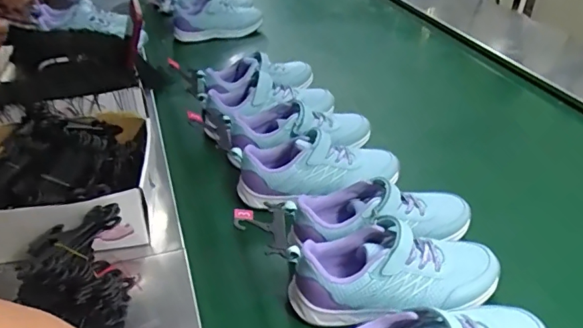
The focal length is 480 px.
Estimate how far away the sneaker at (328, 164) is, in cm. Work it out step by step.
Edge pixels: (236, 191), (398, 158)
Real span parallel to the image plane ≈ 23.8 cm
Span in pixels = √((398 − 236)² + (191 − 158)²) = 165 px
Distance = focal length × real span / span in pixels = 480 × 23.8 / 165 = 69.2 cm
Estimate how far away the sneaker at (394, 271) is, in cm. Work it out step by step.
Edge pixels: (287, 289), (497, 258)
Real span parallel to the image plane ≈ 23.8 cm
Span in pixels = √((497 − 287)² + (289 − 258)²) = 212 px
Distance = focal length × real span / span in pixels = 480 × 23.8 / 212 = 53.9 cm
